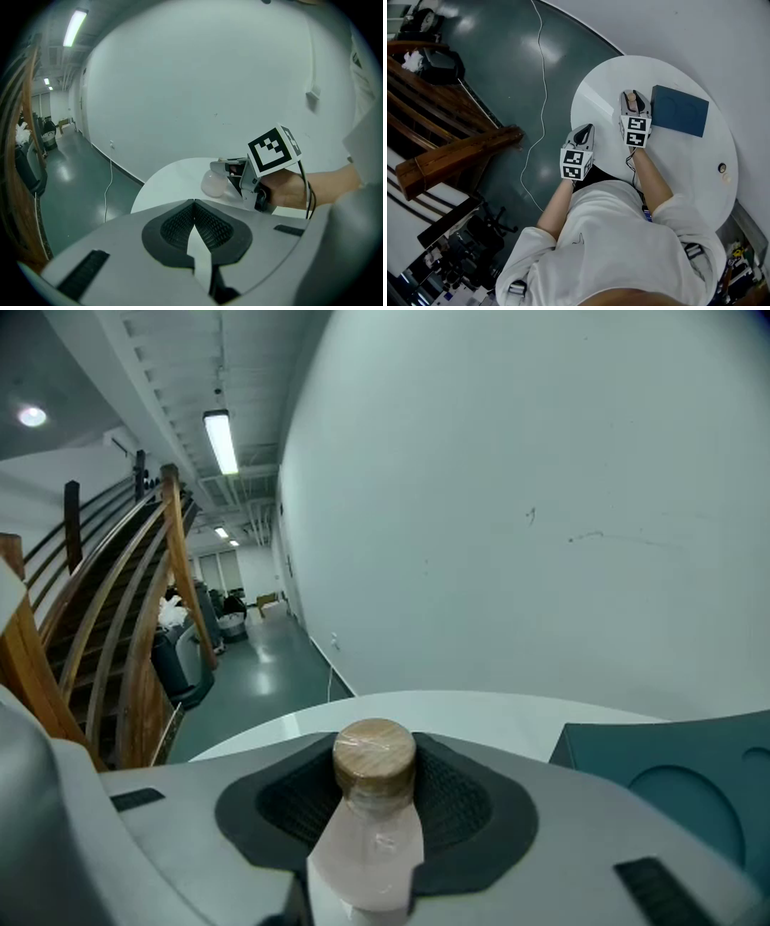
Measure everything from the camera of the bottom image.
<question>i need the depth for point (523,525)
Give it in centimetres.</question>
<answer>27.8 centimetres.</answer>
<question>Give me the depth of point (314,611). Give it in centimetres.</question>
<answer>206.2 centimetres.</answer>
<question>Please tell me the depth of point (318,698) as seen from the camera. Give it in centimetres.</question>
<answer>172.4 centimetres.</answer>
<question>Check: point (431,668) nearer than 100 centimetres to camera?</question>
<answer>Yes.</answer>
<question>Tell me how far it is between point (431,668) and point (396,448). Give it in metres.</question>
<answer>0.576 metres.</answer>
